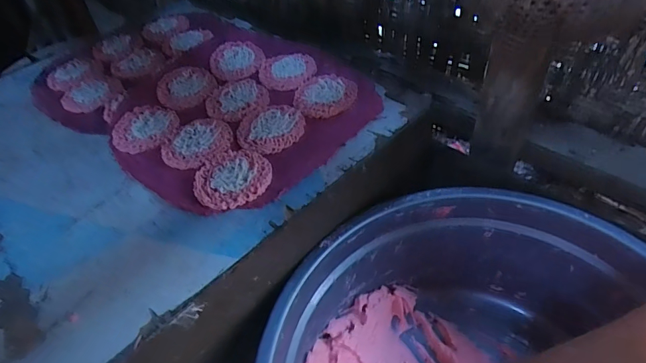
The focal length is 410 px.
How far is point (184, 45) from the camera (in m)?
0.65
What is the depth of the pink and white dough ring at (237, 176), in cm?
43.4
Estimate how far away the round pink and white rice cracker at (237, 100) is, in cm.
52.9
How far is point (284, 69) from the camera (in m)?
0.55
